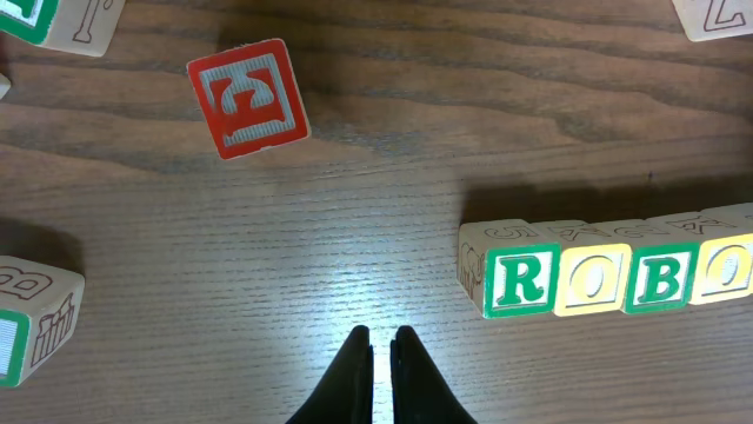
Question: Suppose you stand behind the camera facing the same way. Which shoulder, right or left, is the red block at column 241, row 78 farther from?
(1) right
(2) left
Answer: 1

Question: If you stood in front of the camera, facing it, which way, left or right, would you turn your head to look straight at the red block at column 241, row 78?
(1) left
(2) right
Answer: 2

